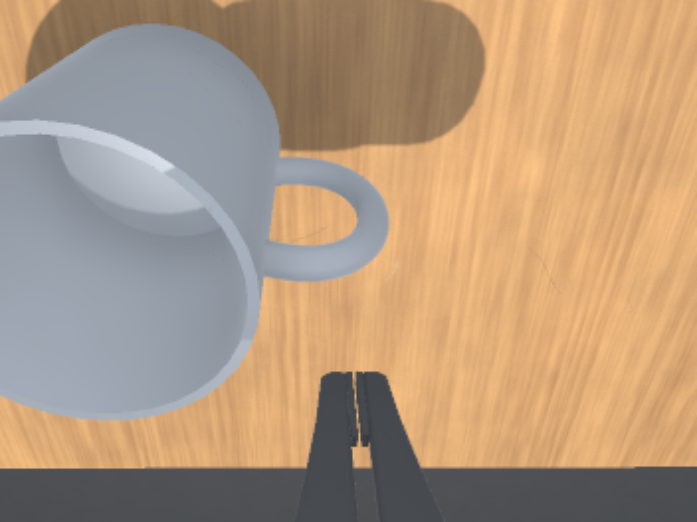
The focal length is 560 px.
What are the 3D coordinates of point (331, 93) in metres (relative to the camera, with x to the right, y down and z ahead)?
(-0.007, -0.064, 0.207)

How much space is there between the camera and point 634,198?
24.1 cm

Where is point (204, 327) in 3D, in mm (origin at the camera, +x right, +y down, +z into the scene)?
(-46, 21, 177)

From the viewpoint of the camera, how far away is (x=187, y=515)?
1632mm

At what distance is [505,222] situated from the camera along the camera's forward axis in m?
0.244

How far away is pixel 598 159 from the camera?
0.752ft

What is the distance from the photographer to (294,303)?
10.35 inches

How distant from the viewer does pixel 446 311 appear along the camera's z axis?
27.0 centimetres

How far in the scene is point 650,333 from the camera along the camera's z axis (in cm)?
28.4

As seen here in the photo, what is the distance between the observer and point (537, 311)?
0.896ft

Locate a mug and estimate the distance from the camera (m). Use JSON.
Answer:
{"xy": [105, 234], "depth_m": 0.217}
